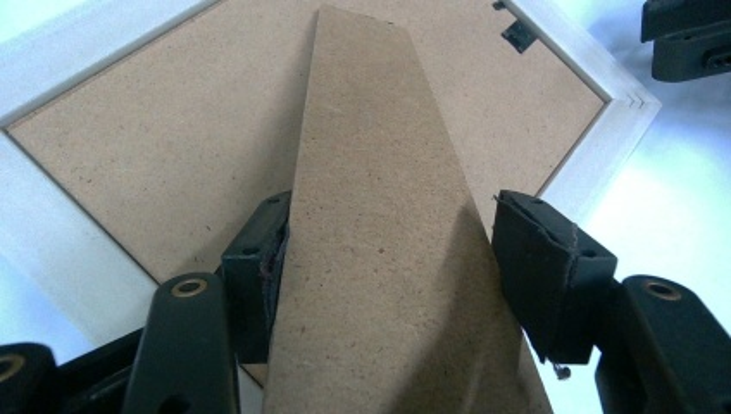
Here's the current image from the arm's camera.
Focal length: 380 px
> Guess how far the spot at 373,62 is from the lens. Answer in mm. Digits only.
170
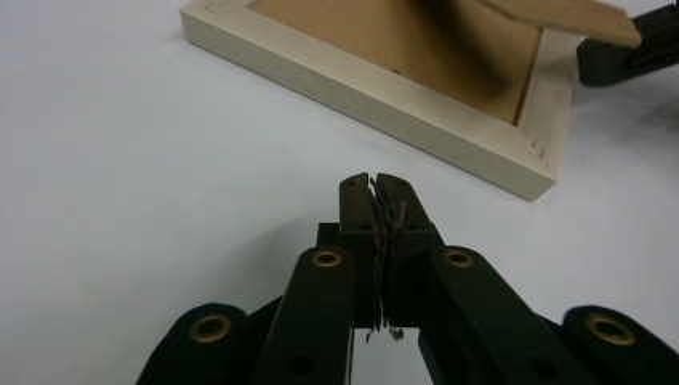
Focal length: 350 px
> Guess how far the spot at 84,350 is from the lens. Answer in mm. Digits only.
113
